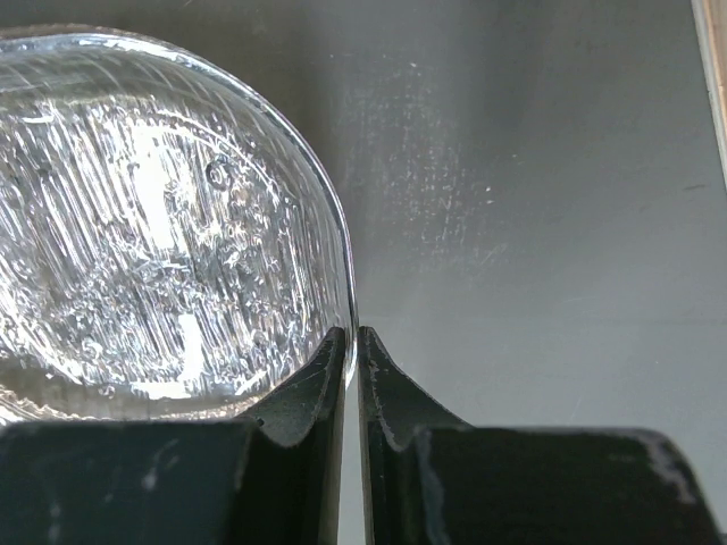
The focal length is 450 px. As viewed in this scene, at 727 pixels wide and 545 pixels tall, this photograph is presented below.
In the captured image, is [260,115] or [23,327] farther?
[23,327]

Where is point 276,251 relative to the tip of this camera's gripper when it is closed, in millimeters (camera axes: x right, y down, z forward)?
(-28, -29, 13)

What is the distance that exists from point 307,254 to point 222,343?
0.166 ft

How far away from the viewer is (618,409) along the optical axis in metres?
0.238

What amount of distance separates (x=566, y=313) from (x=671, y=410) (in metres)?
0.102

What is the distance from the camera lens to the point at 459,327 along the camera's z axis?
0.202 m

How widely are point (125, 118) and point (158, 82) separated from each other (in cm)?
1.7

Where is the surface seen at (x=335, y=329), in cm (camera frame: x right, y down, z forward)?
(-0.9, 1.7, 13.9)

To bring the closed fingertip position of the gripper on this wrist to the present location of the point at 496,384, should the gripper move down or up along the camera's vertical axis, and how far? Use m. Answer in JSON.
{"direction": "down", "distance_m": 0.034}

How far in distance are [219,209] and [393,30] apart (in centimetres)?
8.2

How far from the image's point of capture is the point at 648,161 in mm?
169

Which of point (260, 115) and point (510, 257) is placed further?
point (510, 257)

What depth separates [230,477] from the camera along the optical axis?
3.1cm

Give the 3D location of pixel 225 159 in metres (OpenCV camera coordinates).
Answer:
(-0.046, -0.039, 0.148)

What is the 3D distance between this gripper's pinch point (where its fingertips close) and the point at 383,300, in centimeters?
4.6

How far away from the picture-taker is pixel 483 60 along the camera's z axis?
14.7 centimetres

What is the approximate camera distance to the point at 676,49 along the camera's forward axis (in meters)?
0.149

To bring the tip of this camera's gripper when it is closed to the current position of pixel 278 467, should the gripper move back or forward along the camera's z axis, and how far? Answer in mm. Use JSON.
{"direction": "back", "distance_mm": 109}

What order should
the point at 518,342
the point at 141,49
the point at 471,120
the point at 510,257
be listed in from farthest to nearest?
the point at 518,342 > the point at 510,257 > the point at 471,120 > the point at 141,49

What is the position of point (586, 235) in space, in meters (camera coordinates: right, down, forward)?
(0.092, -0.017, 0.183)

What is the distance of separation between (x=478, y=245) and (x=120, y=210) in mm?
135

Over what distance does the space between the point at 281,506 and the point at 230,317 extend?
136 millimetres

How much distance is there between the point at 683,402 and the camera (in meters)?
0.239

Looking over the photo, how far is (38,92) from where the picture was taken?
0.135 metres

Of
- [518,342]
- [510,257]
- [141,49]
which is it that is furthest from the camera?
[518,342]

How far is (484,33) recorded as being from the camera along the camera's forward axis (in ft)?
0.468

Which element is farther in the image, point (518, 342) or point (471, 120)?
point (518, 342)
